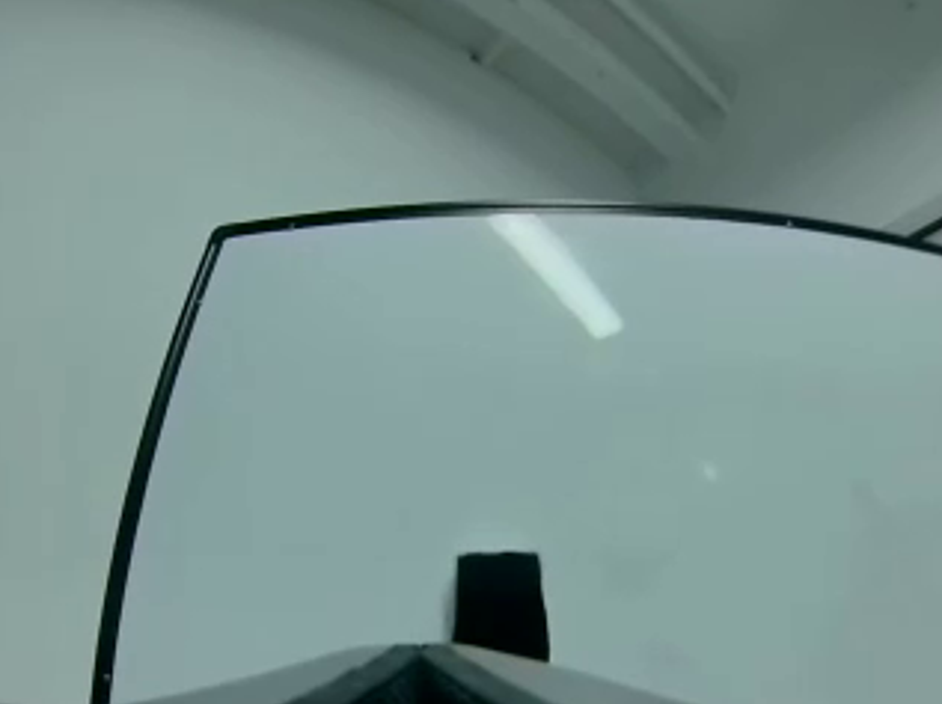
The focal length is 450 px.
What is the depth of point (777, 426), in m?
0.30
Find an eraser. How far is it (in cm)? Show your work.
Location: (500, 607)
Endpoints: (453, 607), (545, 607)
Size in pixels = 545 - 453 = 92 px
Actual size: about 5.4 cm
Depth = focal length * actual size / size in pixels = 450 * 5.4 / 92 = 26.4 cm
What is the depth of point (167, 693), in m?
0.27
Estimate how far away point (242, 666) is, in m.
0.27
